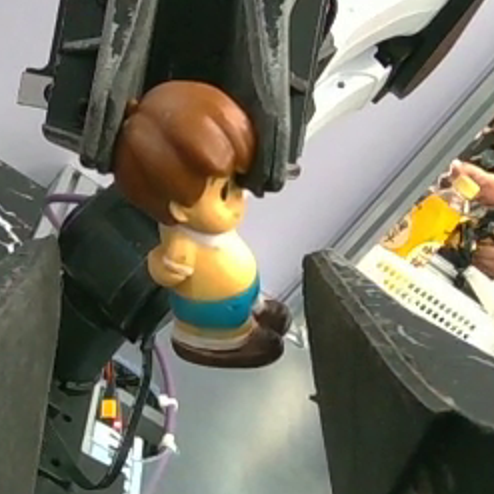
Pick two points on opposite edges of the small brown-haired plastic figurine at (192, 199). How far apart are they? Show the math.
Actual size ≈ 5.3 cm
Edge pixels: (171, 83), (223, 366)
Size in the image = sqrt((223 - 171)^2 + (366 - 83)^2) = 288 px
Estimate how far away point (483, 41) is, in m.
0.77
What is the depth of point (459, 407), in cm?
7.4
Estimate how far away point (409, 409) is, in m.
0.08
